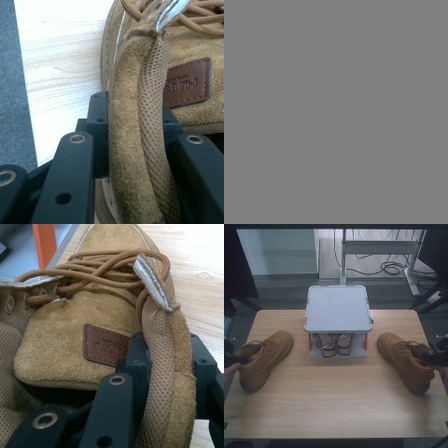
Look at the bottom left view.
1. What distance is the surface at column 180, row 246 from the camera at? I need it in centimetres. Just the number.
26.4
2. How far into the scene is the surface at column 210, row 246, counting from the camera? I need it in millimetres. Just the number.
255
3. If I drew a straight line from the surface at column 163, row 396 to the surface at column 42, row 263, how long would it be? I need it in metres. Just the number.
0.257
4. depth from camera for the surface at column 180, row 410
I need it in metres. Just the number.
0.068
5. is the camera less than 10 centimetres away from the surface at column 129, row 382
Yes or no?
Yes
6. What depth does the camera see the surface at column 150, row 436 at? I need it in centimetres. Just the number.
6.7
